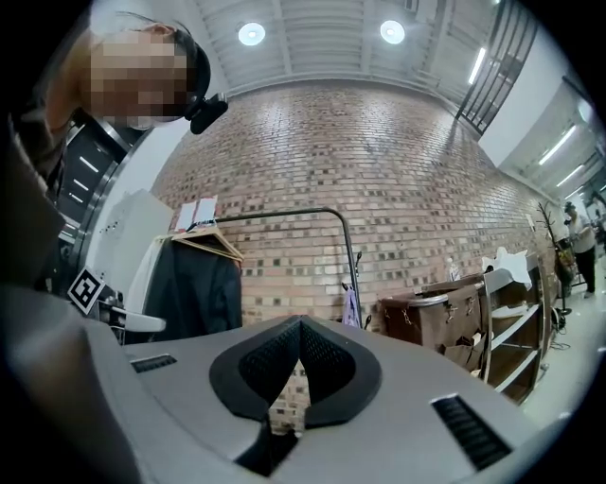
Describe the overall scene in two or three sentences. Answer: This is a fisheye view of an indoor room with a tall patterned wall and bright ceiling lights. A rail with dark clothing on a hanger stands in front of the wall, with a brown bin and a shelf unit to the right. A person with a blurred-out face leans in at the upper left, and someone else stands in the background on the far right.
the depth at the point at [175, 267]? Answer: 56.0cm.
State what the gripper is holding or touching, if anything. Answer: The gripper isn't holding anything.
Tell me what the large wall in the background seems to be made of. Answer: Brick
